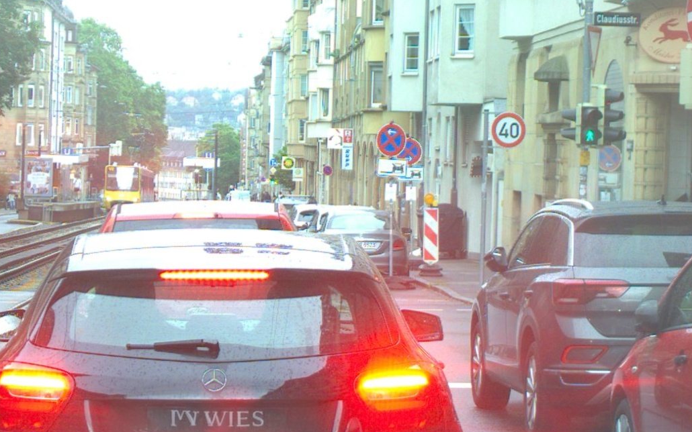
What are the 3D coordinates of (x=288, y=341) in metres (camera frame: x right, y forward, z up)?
(-0.19, 7.61, -0.41)

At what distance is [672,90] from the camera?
3525 centimetres

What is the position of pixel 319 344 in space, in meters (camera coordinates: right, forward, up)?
(-0.09, 7.65, -0.43)

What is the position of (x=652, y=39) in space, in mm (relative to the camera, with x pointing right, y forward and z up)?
(4781, 36205, 2749)

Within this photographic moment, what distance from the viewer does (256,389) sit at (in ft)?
24.7

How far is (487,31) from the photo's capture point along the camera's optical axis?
59.5 metres

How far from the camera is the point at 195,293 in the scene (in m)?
7.70

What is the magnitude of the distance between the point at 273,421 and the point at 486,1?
5026 cm

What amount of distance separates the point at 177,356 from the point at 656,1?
2962cm

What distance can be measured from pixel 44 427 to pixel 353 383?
1032 mm

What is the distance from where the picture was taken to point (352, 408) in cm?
758

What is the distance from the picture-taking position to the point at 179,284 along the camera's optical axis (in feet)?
25.3

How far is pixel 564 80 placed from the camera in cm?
4684

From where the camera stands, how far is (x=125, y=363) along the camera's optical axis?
24.9ft

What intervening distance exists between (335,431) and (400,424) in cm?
22

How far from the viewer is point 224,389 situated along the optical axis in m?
7.58
